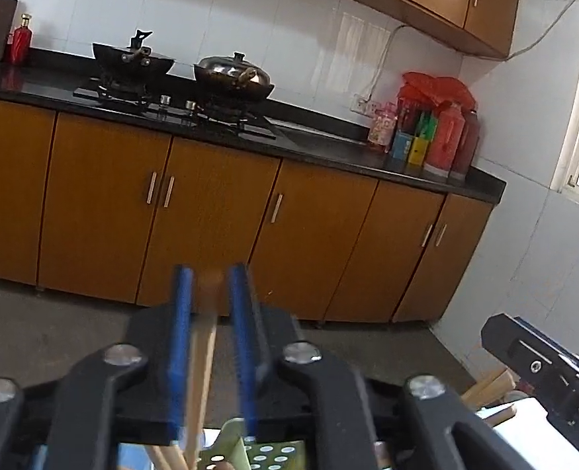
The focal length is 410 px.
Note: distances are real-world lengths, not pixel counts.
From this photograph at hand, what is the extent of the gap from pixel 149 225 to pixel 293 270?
0.568 m

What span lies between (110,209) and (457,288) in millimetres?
1654

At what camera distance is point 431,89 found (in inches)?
72.48

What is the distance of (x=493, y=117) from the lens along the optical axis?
184.1 cm

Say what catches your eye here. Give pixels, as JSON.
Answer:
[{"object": "chopstick", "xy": [202, 381]}]

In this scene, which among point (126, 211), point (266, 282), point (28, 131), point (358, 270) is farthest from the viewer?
point (358, 270)

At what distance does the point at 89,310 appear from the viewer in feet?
4.416

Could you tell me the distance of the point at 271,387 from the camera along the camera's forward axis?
0.071m

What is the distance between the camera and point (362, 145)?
6.331ft

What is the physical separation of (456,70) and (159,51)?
1620 mm

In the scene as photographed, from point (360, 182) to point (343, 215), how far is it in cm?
13.8

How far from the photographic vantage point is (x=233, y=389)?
4.194 feet

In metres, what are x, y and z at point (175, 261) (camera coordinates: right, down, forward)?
(-0.393, 0.096, 1.372)

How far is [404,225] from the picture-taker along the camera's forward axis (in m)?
1.628

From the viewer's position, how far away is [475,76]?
1.950m

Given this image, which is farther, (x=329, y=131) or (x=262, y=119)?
(x=329, y=131)

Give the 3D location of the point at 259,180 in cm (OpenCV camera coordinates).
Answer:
(-10.0, -18.1, 133.3)

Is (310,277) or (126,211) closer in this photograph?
(126,211)
